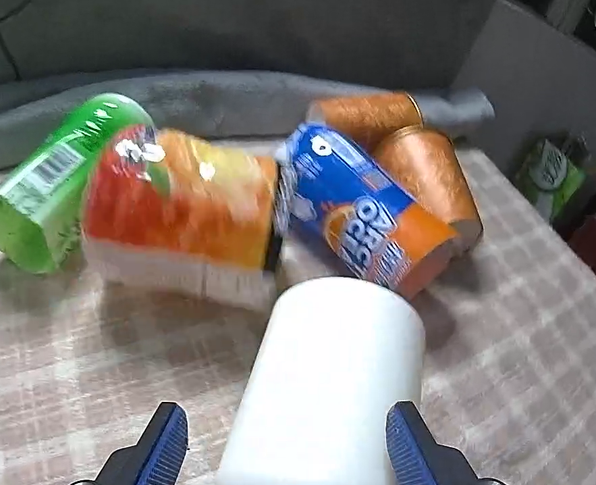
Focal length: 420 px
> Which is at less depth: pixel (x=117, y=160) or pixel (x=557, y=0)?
Pixel (x=117, y=160).
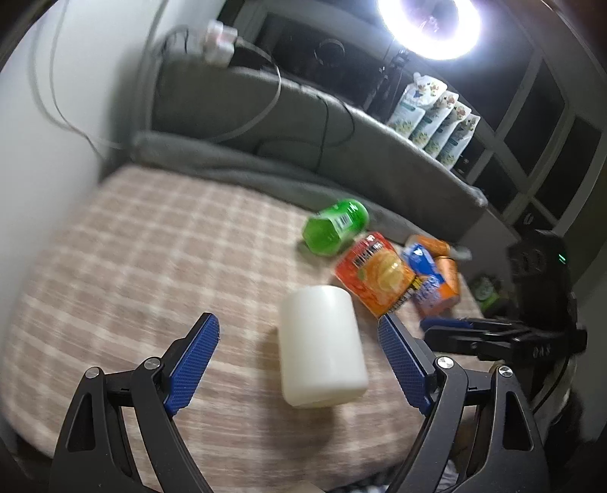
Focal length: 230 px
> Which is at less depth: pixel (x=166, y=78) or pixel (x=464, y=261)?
Pixel (x=166, y=78).
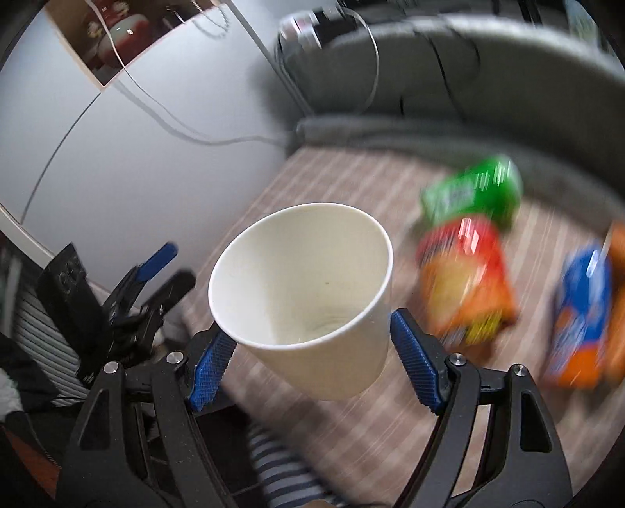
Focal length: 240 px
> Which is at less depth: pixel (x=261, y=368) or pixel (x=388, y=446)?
Pixel (x=388, y=446).
